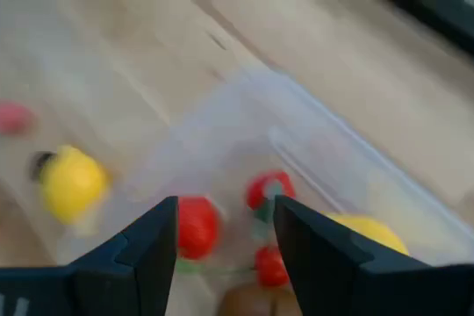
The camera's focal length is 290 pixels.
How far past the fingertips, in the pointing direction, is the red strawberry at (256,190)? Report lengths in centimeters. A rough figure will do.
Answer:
7 cm
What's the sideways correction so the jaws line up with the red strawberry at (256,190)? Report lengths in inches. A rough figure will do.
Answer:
1 in to the right
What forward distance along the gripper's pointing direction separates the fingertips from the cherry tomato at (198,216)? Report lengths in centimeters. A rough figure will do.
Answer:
5 cm
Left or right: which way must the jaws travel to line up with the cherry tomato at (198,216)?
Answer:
left
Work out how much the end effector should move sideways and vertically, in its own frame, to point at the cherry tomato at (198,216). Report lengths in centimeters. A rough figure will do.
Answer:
1 cm to the left and 4 cm down
